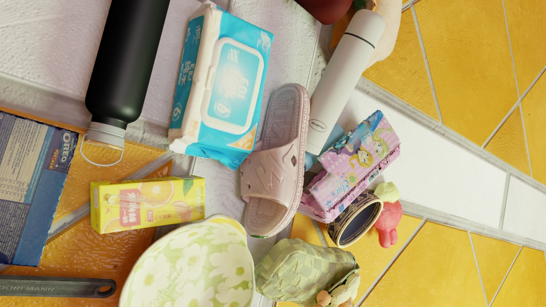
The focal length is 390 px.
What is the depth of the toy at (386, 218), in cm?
80.0
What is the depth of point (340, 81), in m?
0.568
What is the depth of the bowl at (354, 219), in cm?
70.3
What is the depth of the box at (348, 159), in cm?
67.4
